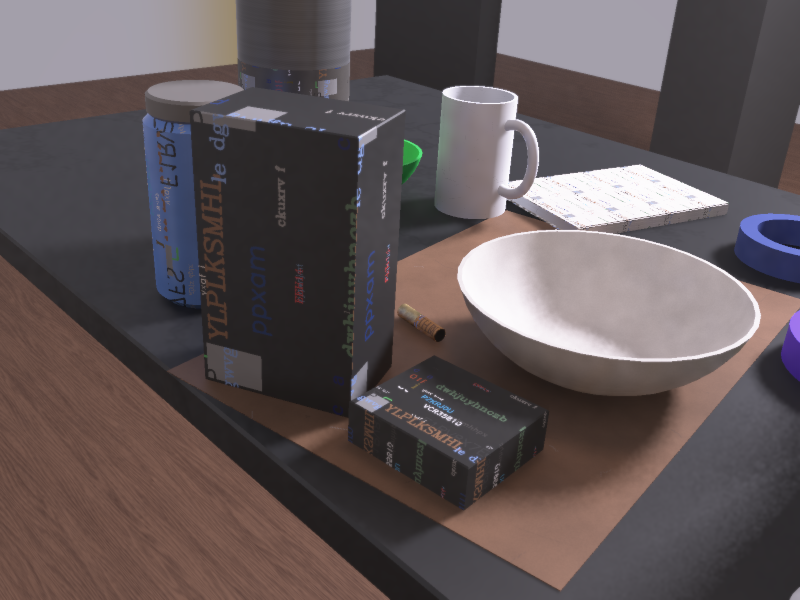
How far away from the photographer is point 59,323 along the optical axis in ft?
7.76

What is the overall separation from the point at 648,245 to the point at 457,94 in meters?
0.28

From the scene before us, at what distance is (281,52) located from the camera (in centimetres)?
62.8

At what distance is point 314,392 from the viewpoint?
50.6 cm

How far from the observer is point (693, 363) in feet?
1.58

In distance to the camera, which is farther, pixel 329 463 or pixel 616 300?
pixel 616 300

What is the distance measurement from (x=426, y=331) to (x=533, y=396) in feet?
0.31

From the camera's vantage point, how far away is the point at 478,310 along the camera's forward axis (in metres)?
0.52

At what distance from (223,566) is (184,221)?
1153 millimetres

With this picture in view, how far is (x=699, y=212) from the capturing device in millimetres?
836

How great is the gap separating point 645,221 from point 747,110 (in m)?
2.13

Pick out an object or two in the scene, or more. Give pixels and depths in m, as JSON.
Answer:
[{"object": "mug", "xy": [480, 152], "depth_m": 0.779}, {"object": "box", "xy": [448, 429], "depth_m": 0.452}]

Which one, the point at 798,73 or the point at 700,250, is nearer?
the point at 700,250

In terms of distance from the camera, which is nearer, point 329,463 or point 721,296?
point 329,463

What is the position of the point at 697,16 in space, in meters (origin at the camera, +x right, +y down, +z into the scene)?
(0.936, -0.892, 2.685)

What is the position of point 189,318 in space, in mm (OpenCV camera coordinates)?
(-149, 13, 606)

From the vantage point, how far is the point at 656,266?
626mm

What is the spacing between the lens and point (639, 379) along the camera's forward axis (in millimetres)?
486
